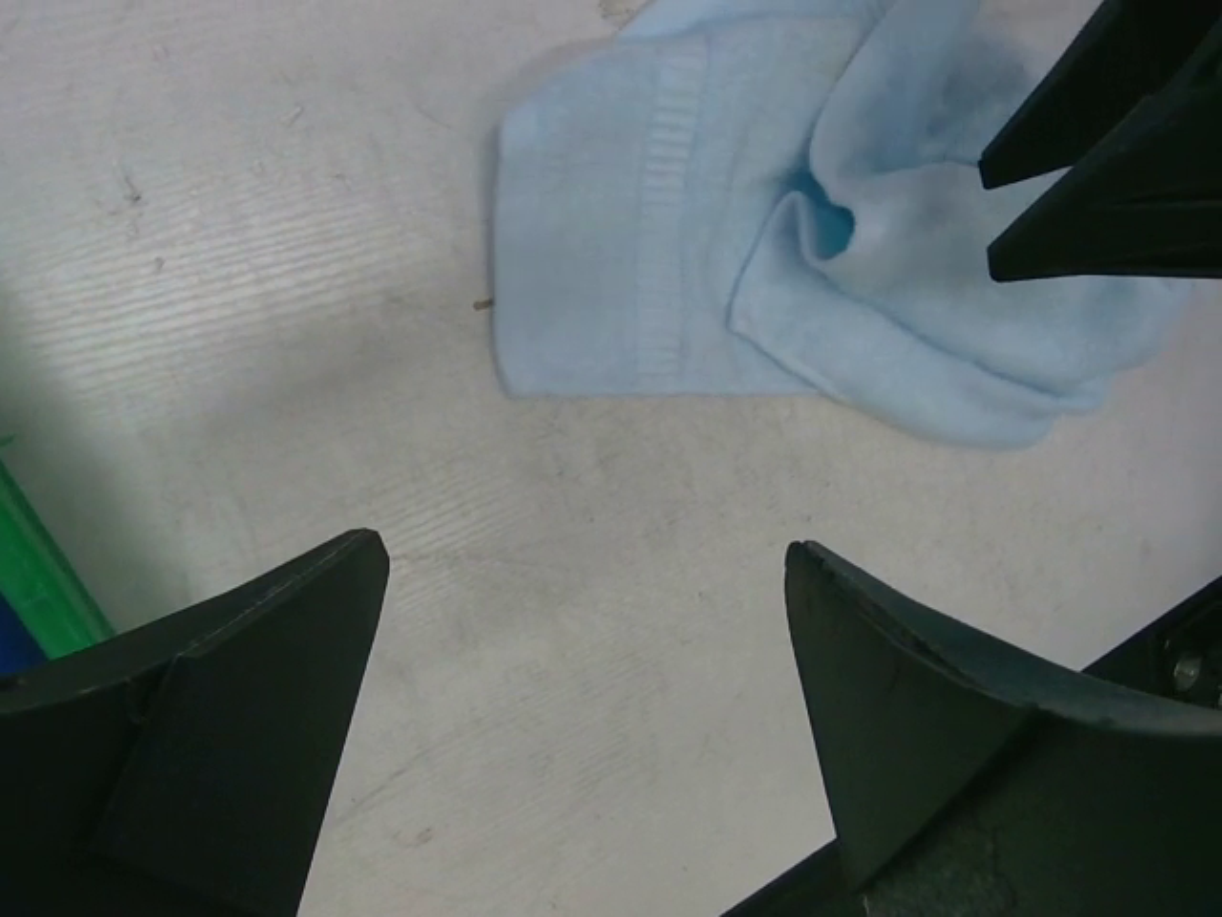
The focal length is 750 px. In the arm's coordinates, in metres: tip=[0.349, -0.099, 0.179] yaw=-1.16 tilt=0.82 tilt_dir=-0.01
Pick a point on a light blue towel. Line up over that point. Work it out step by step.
Light blue towel: pixel (745, 209)
Where the gripper would land: (434, 451)
Offset right in the picture ≈ 0.142 m
Offset up in the picture ≈ 0.104 m
Picture right, in the arm's axes = (cos(yaw), sin(yaw)) = (cos(-1.16), sin(-1.16)) = (0.399, -0.917)
Picture up, in the arm's axes = (-sin(yaw), cos(yaw)) = (0.917, 0.399)
Move = offset right · picture right + offset up · picture up = 0.142 · (0.399, -0.917) + 0.104 · (0.917, 0.399) = (0.152, -0.089) m
Goal = tip + move = (0.349, -0.099) + (0.152, -0.089) = (0.501, -0.188) m
Distance to move = √(0.152² + (-0.089)²) = 0.176 m
Lined up before the move (within 0.02 m)? 0.176 ≥ 0.02, so no
